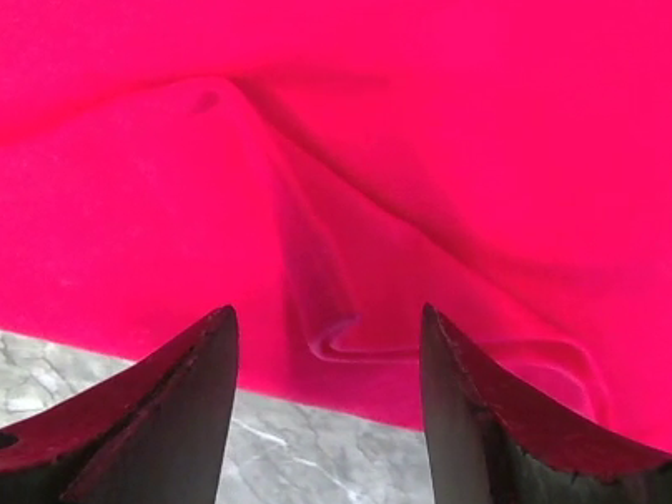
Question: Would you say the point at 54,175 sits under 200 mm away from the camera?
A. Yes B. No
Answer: A.

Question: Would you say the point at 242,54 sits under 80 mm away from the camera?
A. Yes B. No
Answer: B.

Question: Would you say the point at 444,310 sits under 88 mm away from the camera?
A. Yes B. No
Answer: B.

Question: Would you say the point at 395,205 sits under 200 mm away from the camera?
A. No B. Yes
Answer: B.

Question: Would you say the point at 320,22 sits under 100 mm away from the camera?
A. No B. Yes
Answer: A.

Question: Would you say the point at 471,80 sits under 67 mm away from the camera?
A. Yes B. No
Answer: B.

